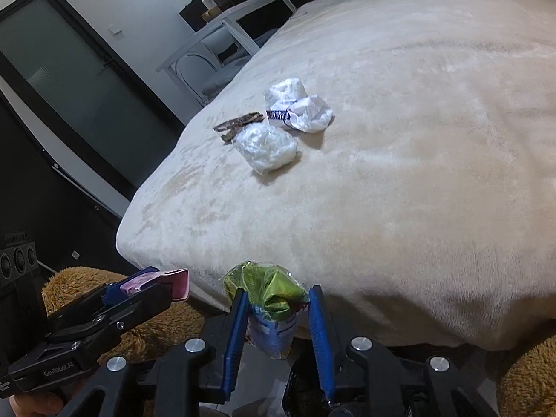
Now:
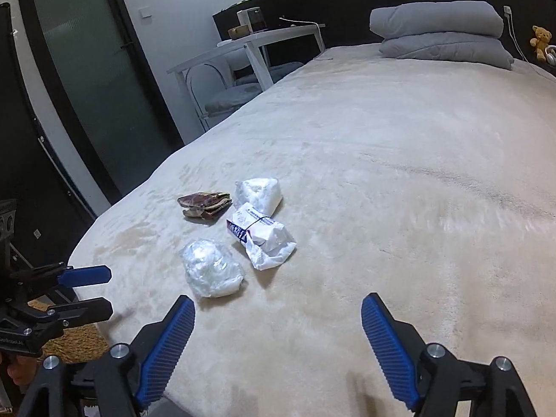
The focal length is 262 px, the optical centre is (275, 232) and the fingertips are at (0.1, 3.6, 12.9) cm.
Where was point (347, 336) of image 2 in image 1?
[405, 149]
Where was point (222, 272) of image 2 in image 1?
[277, 140]
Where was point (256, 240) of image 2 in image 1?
[298, 111]
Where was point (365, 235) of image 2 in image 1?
[386, 90]
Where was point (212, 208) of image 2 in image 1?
[248, 121]
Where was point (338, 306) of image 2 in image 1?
[386, 135]
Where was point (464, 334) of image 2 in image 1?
[497, 118]
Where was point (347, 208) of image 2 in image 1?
[364, 83]
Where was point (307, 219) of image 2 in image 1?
[334, 99]
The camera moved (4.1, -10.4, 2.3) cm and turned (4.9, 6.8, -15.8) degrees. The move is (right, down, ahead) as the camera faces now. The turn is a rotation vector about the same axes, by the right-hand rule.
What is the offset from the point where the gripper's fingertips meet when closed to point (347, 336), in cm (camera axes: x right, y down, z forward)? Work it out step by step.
In image 1: (405, 149)
Lens distortion: too large to triangulate
Estimated depth ≈ 18.5 cm
Right of the camera ≈ 5.5 cm
Down from the camera ≈ 8.0 cm
From the fingertips = (right, down, depth) - fingertips = (5.5, 8.0, 18.5) - (0.1, 3.6, 12.9) = (5.4, 4.4, 5.6) cm
Between the fingers? no
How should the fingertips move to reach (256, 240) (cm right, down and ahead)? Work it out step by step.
In image 1: (298, 111)
Lens distortion: too large to triangulate
Estimated depth ≈ 24.1 cm
Right of the camera = (x - centre x) · depth / focal length = (256 - 275) · 24.1 / 262 = -1.7 cm
Down from the camera = (y - centre y) · depth / focal length = (240 - 232) · 24.1 / 262 = 0.7 cm
From the fingertips = (right, down, depth) - fingertips = (-1.7, 0.7, 24.1) - (0.1, 3.6, 12.9) = (-1.8, -2.9, 11.2) cm
Between the fingers? no
